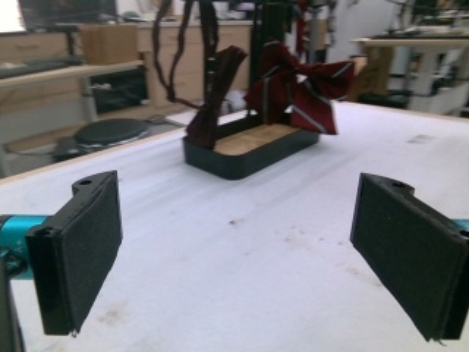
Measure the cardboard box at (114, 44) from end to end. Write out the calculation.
Real span ~ 26.2 cm
Endpoints: (82, 44), (137, 44)
Apparent span = 137 - 82 = 55 px
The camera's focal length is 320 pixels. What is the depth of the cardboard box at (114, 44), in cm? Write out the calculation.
Distance = focal length * real span / apparent span = 320 * 26.2 / 55 = 152.4 cm
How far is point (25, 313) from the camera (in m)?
0.199
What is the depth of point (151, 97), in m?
2.973
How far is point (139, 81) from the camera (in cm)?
289.3
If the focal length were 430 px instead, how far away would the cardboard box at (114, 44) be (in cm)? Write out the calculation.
Distance = focal length * real span / apparent span = 430 * 26.2 / 55 = 204.8 cm
